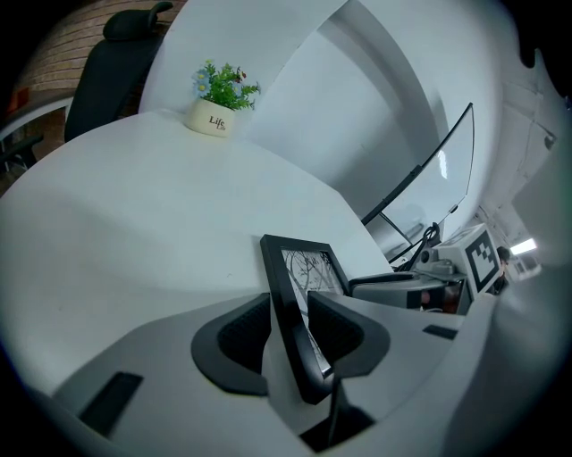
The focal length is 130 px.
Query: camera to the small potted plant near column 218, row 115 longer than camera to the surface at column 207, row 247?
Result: Yes
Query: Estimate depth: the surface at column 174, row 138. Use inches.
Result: Roughly 7.1 in
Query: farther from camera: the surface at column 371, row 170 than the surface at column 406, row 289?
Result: Yes
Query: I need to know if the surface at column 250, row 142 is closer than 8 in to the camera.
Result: No
